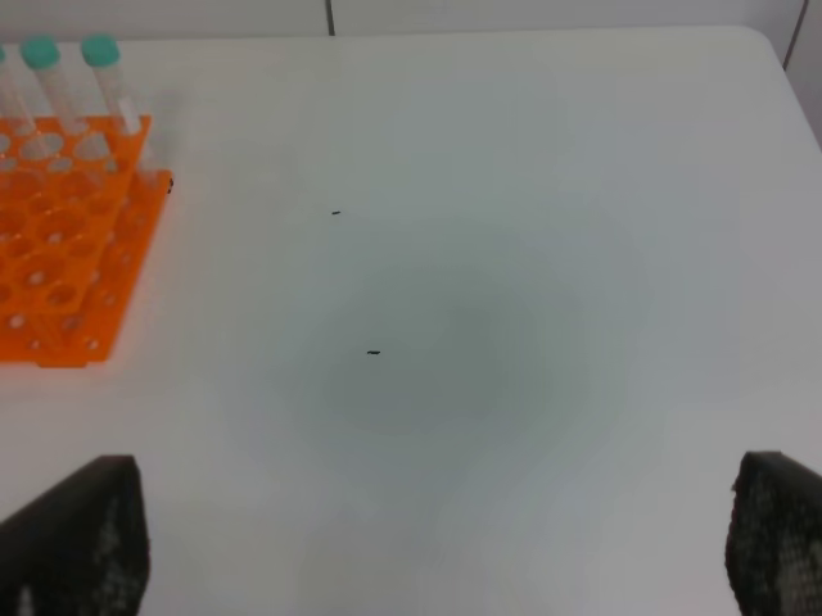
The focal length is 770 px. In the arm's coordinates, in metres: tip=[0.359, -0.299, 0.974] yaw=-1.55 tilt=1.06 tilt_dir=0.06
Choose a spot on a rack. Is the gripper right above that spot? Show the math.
Rack: pixel (64, 244)
Going straight down, the gripper lands: below the image
Error right in the image ≈ -0.218 m
Error up in the image ≈ 0.264 m
Image right, in the arm's axes = (cos(yaw), sin(yaw)) = (cos(-1.55), sin(-1.55)) = (0.021, -1.000)
Image up, in the arm's axes = (-sin(yaw), cos(yaw)) = (1.000, 0.021)
Move = error right · image right + error up · image up = -0.218 · (0.021, -1.000) + 0.264 · (1.000, 0.021) = (0.259, 0.224) m
Target = tip + move = (0.359, -0.299) + (0.259, 0.224) = (0.618, -0.075) m
Distance to move = √(0.259² + 0.224²) = 0.342 m
Lined up (within 0.02 m)? 0.342 ≥ 0.02, so no
